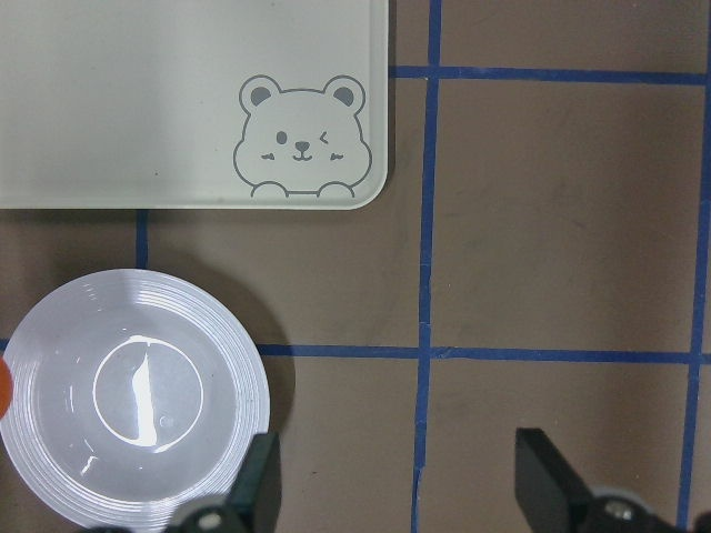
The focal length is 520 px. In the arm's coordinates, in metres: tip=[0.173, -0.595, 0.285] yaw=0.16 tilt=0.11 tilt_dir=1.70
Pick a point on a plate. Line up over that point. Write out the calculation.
Plate: pixel (139, 405)
Where the gripper would land: (372, 332)
Gap right in the picture ≈ -0.203 m
Gap up in the picture ≈ -0.059 m
Picture right, in the arm's axes = (cos(yaw), sin(yaw)) = (cos(0.16), sin(0.16)) = (0.987, 0.159)
Picture up, in the arm's axes = (-sin(yaw), cos(yaw)) = (-0.159, 0.987)
Move = gap right × picture right + gap up × picture up = -0.203 × (0.987, 0.159) + (-0.059) × (-0.159, 0.987) = (-0.191, -0.091) m
Goal = tip + move = (0.173, -0.595) + (-0.191, -0.091) = (-0.018, -0.686) m
Distance to move = √((-0.191)² + (-0.091)²) = 0.212 m
Lined up before moving (within 0.02 m)? 0.212 ≥ 0.02, so no
